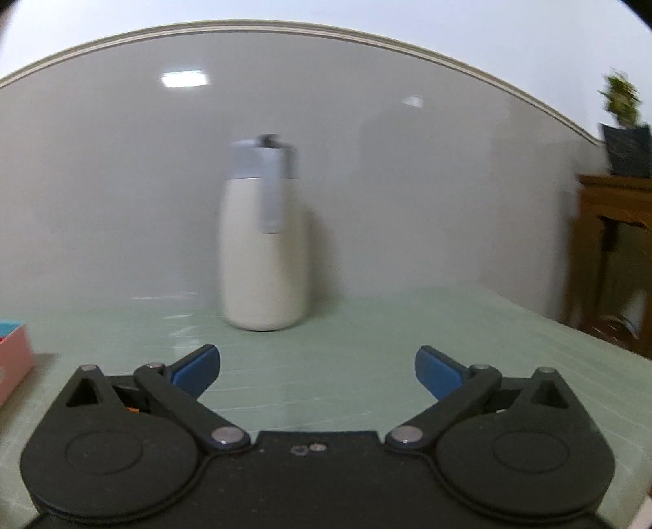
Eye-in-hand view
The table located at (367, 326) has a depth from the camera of 43.7 cm.
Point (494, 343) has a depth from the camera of 36.0 cm.
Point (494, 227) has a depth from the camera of 64.2 cm.
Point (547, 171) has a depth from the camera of 66.9 cm.
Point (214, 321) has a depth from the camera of 44.2 cm.
